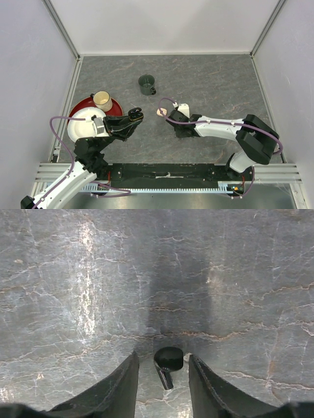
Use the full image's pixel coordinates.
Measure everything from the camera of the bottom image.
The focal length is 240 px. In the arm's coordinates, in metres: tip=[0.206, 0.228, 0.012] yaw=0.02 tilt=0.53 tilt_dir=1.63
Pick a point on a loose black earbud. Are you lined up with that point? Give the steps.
Loose black earbud: at (168, 358)
Spot straight below the gripper: (163, 360)
Error right in the image ~ 0.003 m
Error up in the image ~ 0.005 m
Image right, in the arm's axes = (cos(yaw), sin(yaw)) = (cos(0.02), sin(0.02)) = (1.000, 0.020)
Image up, in the arm's axes = (-sin(yaw), cos(yaw)) = (-0.020, 1.000)
Move = error right * image right + error up * image up = 0.003 * (1.000, 0.020) + 0.005 * (-0.020, 1.000) = (0.003, 0.005) m
Target = tip + move = (0.206, 0.228) + (0.003, 0.005) = (0.209, 0.233) m
Length of the move = sqrt(0.003**2 + 0.005**2) = 0.006 m
Lined up (within 0.02 m)? 0.006 < 0.02, so yes
